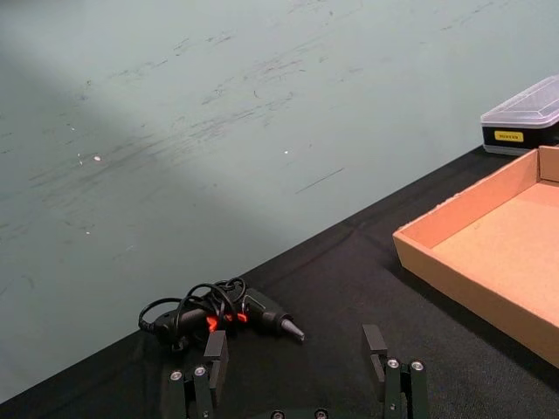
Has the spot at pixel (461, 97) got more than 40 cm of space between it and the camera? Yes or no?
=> yes
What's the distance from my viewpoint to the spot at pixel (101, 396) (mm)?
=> approx. 331 mm
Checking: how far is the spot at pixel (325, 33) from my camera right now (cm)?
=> approx. 65.7 cm
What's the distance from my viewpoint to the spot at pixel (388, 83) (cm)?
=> approx. 72.5 cm
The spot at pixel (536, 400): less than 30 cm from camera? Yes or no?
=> yes
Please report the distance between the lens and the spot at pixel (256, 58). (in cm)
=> approx. 63.3 cm
